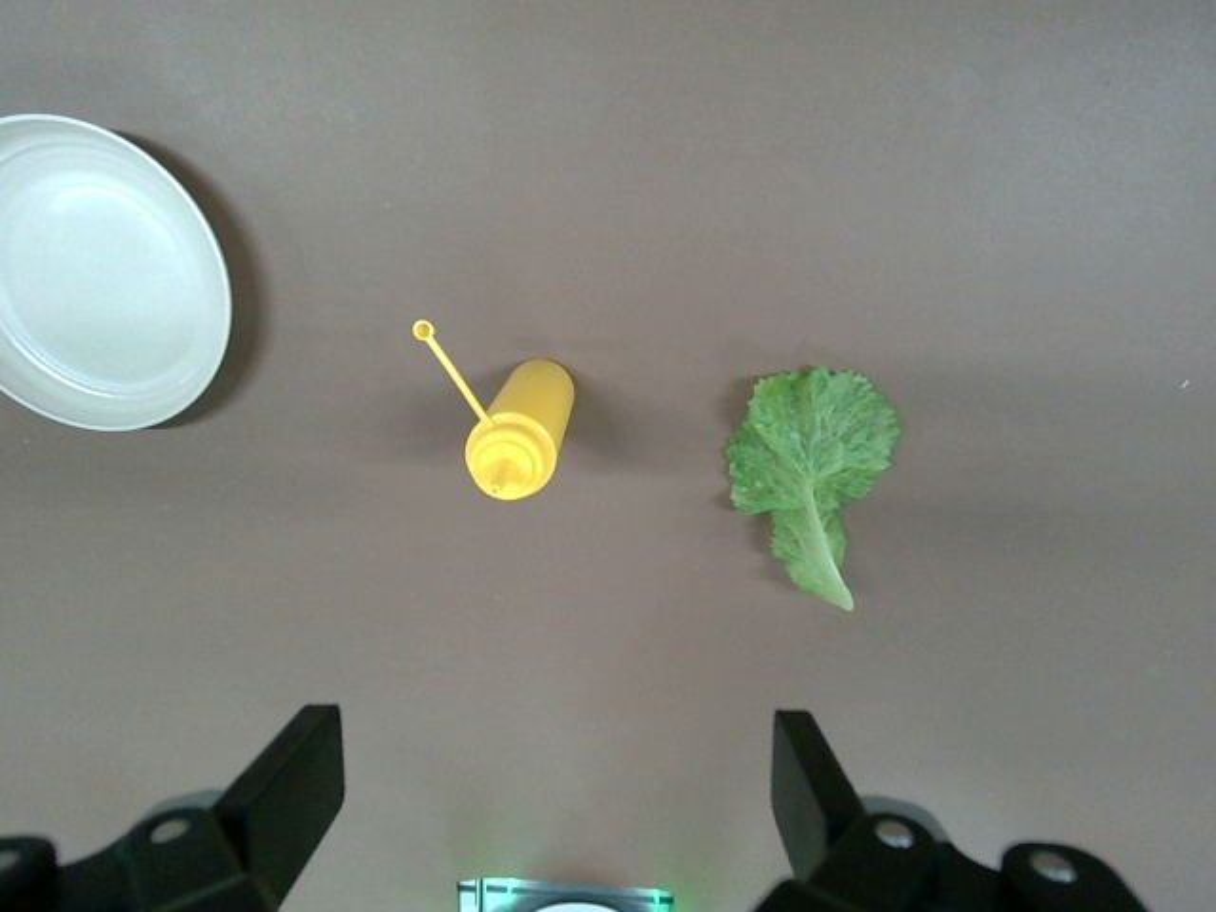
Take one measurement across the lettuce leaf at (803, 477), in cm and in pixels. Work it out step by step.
Real span ≈ 13.8 cm
Endpoints: (781, 559), (832, 370)
Span in pixels = √((832 - 781)² + (559 - 370)²) = 196 px
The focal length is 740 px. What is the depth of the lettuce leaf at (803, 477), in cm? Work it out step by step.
Depth = focal length · real span / span in pixels = 740 · 13.8 / 196 = 52.1 cm
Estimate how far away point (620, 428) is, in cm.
52.3
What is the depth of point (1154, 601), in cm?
55.7
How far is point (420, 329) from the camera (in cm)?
37.3
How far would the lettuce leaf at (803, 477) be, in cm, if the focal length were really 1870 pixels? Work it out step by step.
Depth = focal length · real span / span in pixels = 1870 · 13.8 / 196 = 131.7 cm
